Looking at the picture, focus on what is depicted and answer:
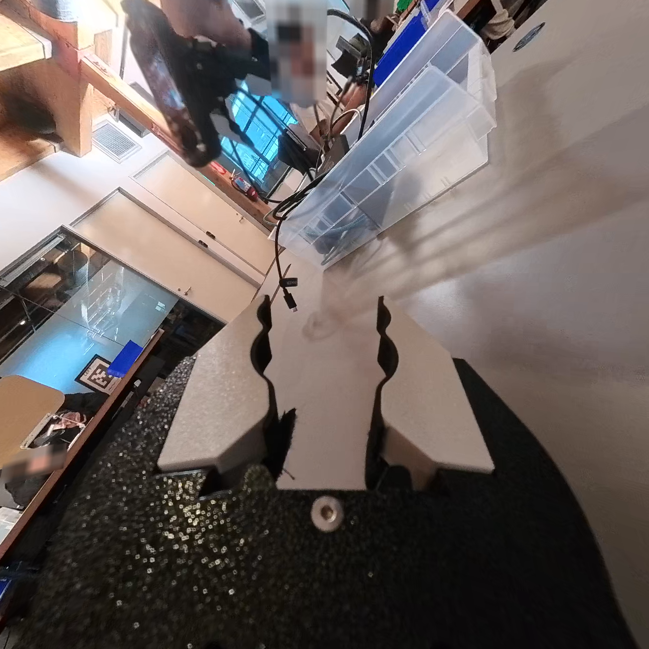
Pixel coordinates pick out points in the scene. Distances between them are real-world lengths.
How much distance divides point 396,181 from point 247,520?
13.02 inches

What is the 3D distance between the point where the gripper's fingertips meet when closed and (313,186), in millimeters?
238

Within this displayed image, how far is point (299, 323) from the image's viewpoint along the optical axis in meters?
0.410

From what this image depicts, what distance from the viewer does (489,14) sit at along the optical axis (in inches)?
47.73

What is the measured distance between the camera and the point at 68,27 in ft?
8.151

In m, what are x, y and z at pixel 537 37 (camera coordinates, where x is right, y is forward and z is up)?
(0.261, 0.333, 0.351)

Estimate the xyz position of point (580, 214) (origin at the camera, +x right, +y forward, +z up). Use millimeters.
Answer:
(152, 161, 65)

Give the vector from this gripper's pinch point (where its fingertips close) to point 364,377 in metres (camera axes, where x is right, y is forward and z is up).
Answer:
(0.033, 0.077, -0.059)

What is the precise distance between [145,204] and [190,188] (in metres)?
0.912

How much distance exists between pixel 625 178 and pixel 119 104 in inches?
170.58

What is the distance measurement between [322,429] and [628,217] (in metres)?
0.233

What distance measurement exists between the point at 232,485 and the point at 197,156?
31.9cm

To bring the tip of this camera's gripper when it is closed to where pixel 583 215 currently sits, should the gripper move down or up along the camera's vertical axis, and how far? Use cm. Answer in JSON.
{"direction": "up", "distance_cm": 4.8}

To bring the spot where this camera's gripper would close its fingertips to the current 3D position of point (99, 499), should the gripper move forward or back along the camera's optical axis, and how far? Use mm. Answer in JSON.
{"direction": "back", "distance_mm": 97}

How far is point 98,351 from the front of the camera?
3197 mm

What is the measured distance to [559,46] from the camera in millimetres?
283

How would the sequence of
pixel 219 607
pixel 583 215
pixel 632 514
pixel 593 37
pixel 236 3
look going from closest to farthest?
pixel 219 607, pixel 632 514, pixel 583 215, pixel 593 37, pixel 236 3

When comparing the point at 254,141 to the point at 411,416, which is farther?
the point at 254,141

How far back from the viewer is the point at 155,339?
61.33 inches

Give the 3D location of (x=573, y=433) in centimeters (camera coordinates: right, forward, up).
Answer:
(10.1, 11.1, -4.4)

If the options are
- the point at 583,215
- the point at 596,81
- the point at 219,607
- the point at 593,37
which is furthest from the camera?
the point at 593,37

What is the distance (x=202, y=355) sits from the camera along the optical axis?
9.2 centimetres

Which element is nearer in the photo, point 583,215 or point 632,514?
point 632,514

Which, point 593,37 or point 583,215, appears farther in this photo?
point 593,37

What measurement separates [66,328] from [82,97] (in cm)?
255.6

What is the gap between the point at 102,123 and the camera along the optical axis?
3925 mm

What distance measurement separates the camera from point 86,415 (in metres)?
1.682
